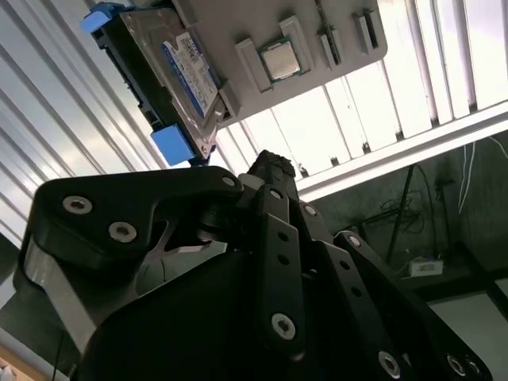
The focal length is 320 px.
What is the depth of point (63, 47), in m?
0.334
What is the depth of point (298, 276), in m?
0.080
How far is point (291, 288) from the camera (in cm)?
7.5
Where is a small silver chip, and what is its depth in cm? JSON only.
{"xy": [279, 57], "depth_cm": 31.3}
